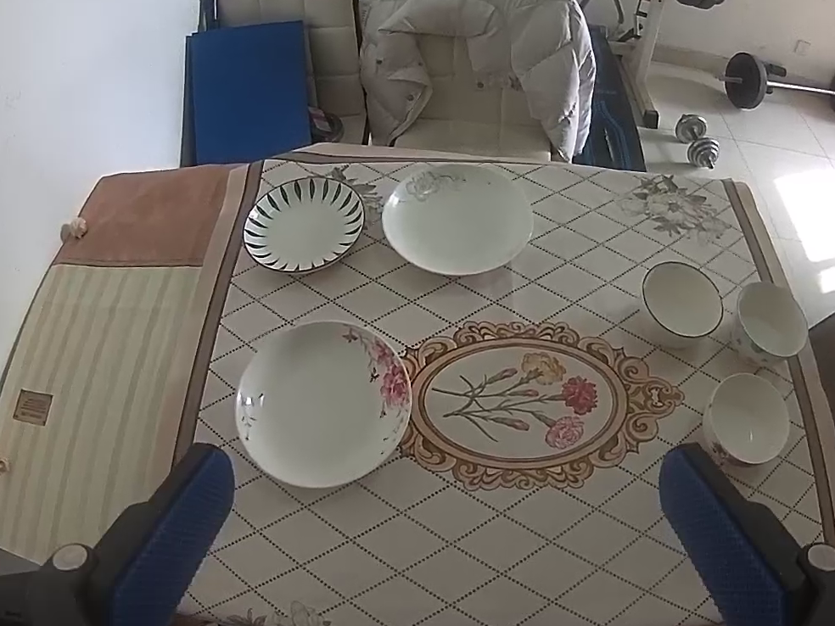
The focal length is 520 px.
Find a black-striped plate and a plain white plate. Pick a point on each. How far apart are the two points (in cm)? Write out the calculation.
Black-striped plate: pixel (305, 227), depth: about 72.0 cm
Plain white plate: pixel (458, 231), depth: about 71.2 cm
Difference across the image: about 21.9 cm
Depth difference = 72.0 - 71.2 = 0.8 cm
Straight-line distance = sqrt(difference across the image^2 + depth difference^2) = sqrt(21.9^2 + 0.8^2) = 21.9 cm
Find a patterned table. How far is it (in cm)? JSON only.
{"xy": [492, 550], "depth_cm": 48.0}
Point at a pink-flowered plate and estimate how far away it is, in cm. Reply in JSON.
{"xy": [322, 393], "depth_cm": 57.3}
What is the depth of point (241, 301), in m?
0.650
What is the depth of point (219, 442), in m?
0.542
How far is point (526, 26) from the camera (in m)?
1.069
